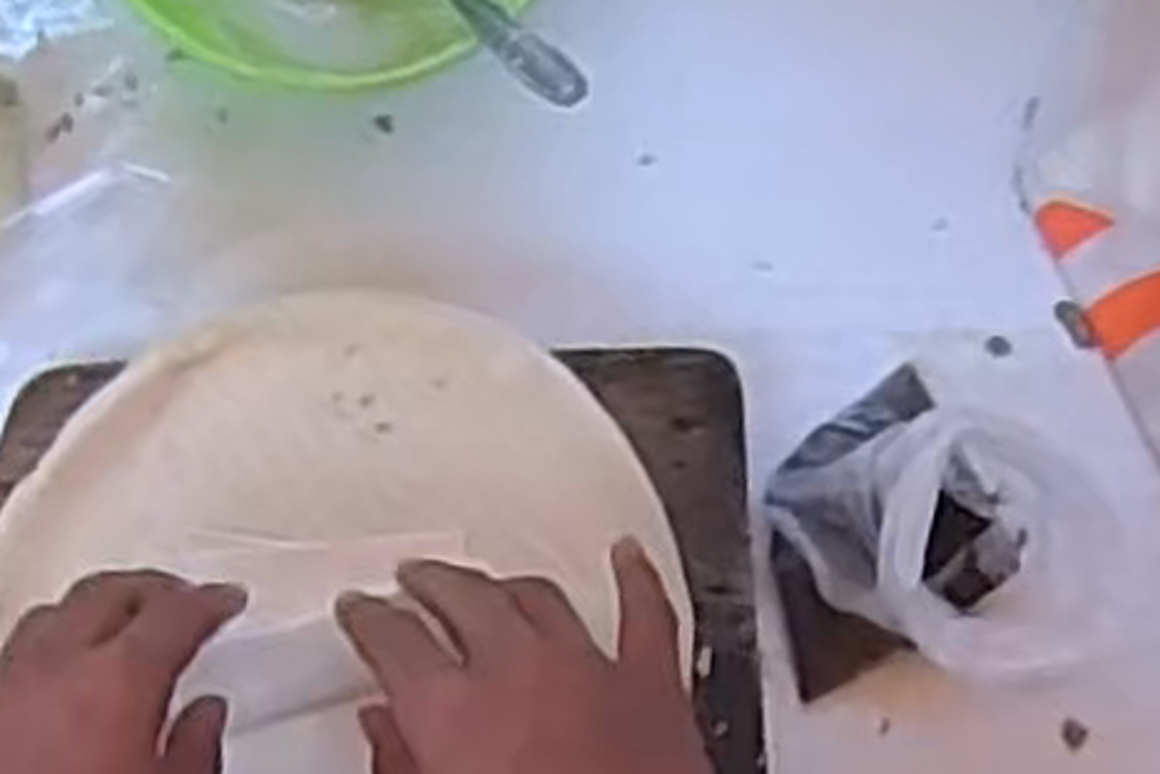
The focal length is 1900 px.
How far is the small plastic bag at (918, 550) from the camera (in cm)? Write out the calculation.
Edges: (770, 532), (1115, 532)
Real size ~ 10.3 cm
Size in pixels = 1115 - 770 = 345 px
Distance from the camera = focal length * real size / size in pixels = 1900 * 10.3 / 345 = 56.7 cm
